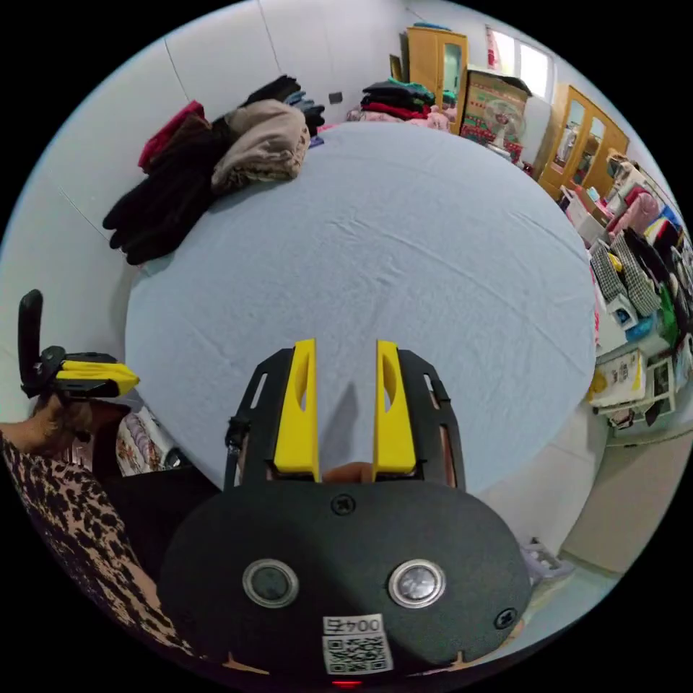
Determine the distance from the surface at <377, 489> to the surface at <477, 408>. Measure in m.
~0.217 m.
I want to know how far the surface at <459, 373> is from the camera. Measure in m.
~0.218 m.
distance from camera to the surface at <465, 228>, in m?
~0.264 m.
